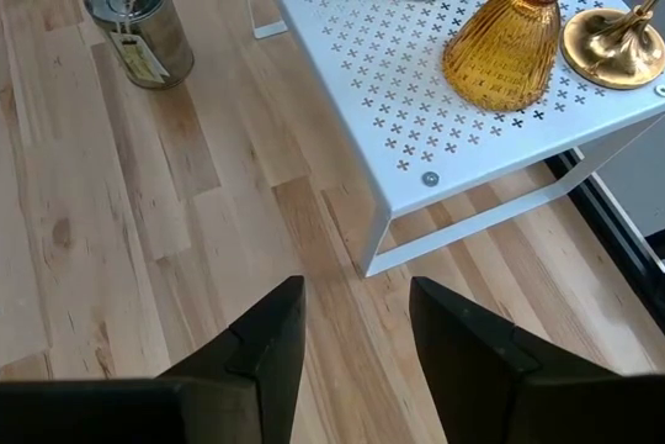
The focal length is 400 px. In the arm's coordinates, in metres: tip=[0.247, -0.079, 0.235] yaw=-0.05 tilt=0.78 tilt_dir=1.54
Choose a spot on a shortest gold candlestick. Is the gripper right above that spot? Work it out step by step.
Shortest gold candlestick: at (616, 51)
Spot straight below the gripper: (343, 367)
Offset right in the picture ≈ 0.173 m
Offset up in the picture ≈ 0.179 m
Picture right, in the arm's axes = (cos(yaw), sin(yaw)) = (cos(-0.05), sin(-0.05)) = (0.999, -0.050)
Picture up, in the arm's axes = (-sin(yaw), cos(yaw)) = (0.050, 0.999)
Move = offset right × picture right + offset up × picture up = 0.173 × (0.999, -0.050) + 0.179 × (0.050, 0.999) = (0.182, 0.170) m
Goal = tip + move = (0.247, -0.079) + (0.182, 0.170) = (0.429, 0.091) m
Length of the move = √(0.182² + 0.170²) = 0.249 m
Lined up (within 0.02 m)? 0.249 ≥ 0.02, so no
